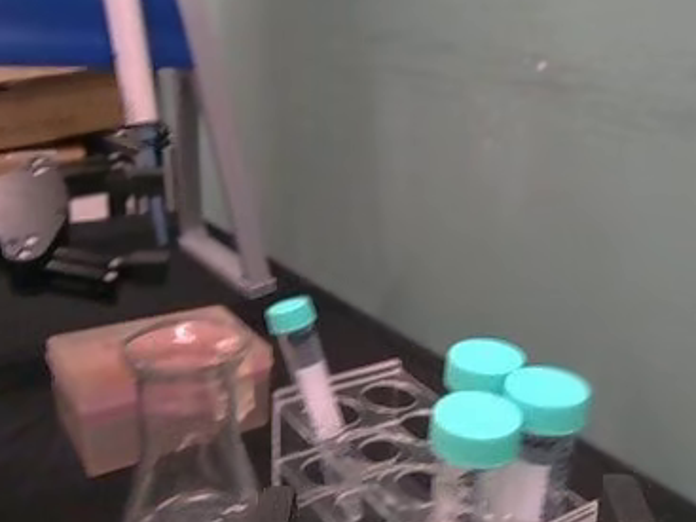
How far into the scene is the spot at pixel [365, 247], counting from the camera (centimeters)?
129.6 centimeters.
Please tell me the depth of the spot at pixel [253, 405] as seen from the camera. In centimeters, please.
48.2 centimeters.
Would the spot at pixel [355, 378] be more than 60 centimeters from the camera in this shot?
No.
